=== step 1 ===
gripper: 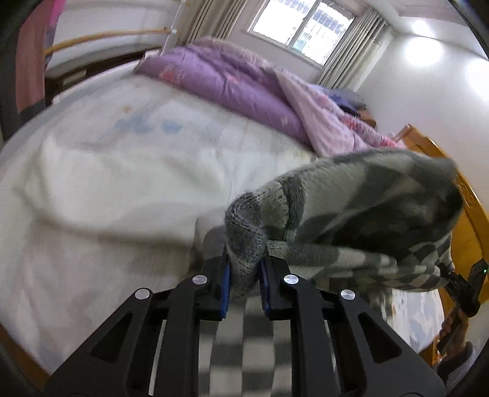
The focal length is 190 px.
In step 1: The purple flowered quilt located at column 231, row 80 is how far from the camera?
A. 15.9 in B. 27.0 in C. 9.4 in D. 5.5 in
B
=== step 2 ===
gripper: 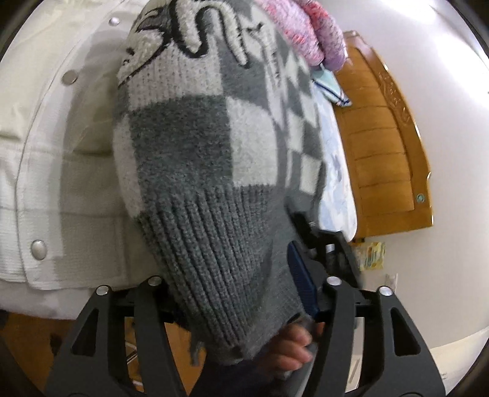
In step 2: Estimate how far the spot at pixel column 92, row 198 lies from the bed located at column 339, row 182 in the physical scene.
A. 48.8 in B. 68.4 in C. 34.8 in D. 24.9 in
C
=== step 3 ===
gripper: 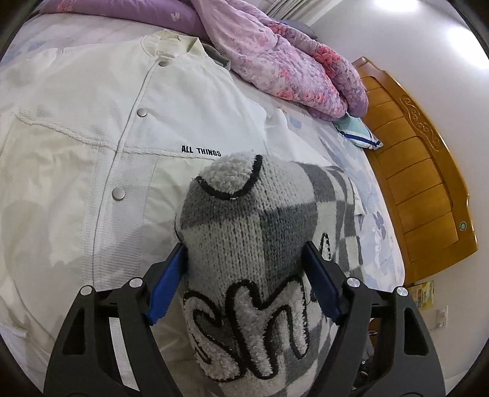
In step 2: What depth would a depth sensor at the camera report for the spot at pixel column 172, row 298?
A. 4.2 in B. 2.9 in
B
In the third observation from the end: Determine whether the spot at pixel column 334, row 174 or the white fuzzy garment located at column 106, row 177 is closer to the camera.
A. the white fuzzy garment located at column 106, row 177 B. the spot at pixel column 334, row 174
B
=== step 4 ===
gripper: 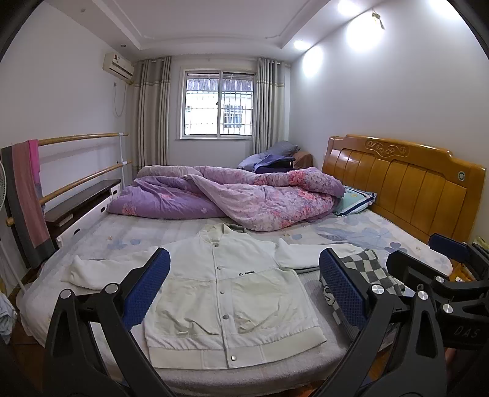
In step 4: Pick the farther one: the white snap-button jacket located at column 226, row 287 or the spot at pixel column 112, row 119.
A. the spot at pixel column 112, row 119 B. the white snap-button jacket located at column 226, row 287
A
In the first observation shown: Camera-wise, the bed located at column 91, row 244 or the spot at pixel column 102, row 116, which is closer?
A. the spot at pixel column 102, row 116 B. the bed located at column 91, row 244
B
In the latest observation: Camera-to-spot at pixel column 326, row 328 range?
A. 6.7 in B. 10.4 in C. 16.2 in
C
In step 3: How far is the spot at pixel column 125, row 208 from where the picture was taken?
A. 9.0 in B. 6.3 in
B
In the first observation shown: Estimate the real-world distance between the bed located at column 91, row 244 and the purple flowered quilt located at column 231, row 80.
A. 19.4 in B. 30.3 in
B
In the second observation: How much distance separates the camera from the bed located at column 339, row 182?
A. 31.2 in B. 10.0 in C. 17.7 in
A
